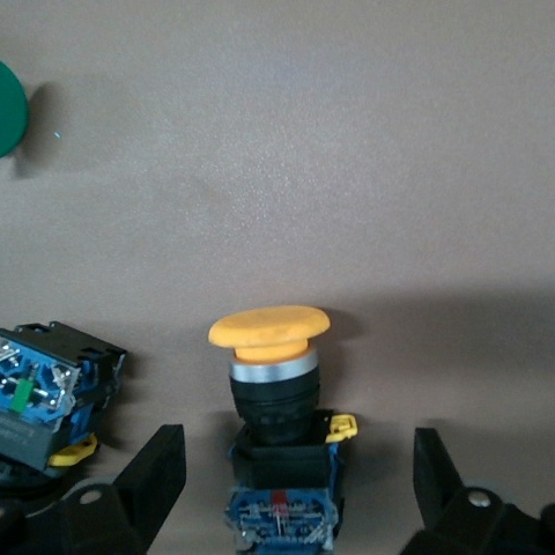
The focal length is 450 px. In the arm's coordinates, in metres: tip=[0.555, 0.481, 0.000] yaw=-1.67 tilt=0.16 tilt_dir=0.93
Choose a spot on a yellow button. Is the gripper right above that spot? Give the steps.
Yellow button: pixel (271, 394)
Going straight down, the gripper lands at: (303, 442)
Error right in the image ≈ -0.004 m
Error up in the image ≈ 0.025 m
Image right, in the arm's axes = (cos(yaw), sin(yaw)) = (cos(-1.67), sin(-1.67)) = (-0.099, -0.995)
Image up, in the arm's axes = (-sin(yaw), cos(yaw)) = (0.995, -0.099)
Move = error right × image right + error up × image up = -0.004 × (-0.099, -0.995) + 0.025 × (0.995, -0.099) = (0.025, 0.002) m
New position = tip + move = (0.555, 0.481) + (0.025, 0.002) = (0.580, 0.483) m
Distance to move = √(0.025² + 0.002²) = 0.025 m
Lined up (within 0.02 m)? 0.025 ≥ 0.02, so no
